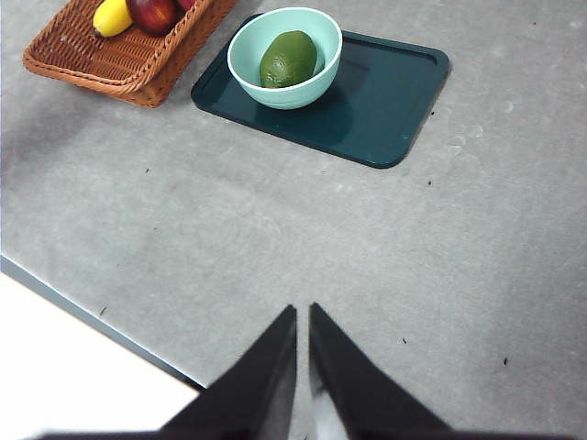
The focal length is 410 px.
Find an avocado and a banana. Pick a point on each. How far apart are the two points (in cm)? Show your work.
Avocado: pixel (289, 60), depth ≈ 42.0 cm
Banana: pixel (113, 15), depth ≈ 53.3 cm
Gap in the image plane ≈ 25.0 cm
Depth gap = 53.3 - 42.0 = 11.3 cm
Distance = √(gap in the image plane² + depth gap²) = √(25.0² + 11.3²) = 27.4 cm
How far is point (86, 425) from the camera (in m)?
0.342
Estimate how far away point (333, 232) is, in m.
0.389
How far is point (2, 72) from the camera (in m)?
0.590
